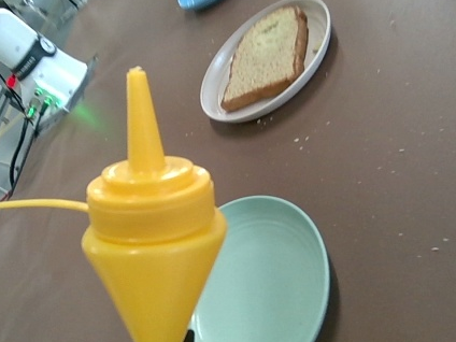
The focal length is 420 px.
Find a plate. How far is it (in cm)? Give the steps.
Pixel: (316, 10)
Endpoints: (211, 117), (324, 3)
Apparent size = √((324 − 211)² + (117 − 3)²) = 161 px
Real size ≈ 19.4 cm
Distance = focal length × real size / apparent size = 420 × 19.4 / 161 = 50.6 cm
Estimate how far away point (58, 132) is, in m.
1.02
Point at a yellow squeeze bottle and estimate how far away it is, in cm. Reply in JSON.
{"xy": [153, 238], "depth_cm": 10.9}
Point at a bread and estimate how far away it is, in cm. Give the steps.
Pixel: (268, 58)
Endpoints: (220, 102), (307, 21)
Apparent size = √((307 − 220)² + (102 − 21)²) = 119 px
Real size ≈ 14.7 cm
Distance = focal length × real size / apparent size = 420 × 14.7 / 119 = 51.9 cm
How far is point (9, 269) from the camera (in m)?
0.82
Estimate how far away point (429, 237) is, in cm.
31.2
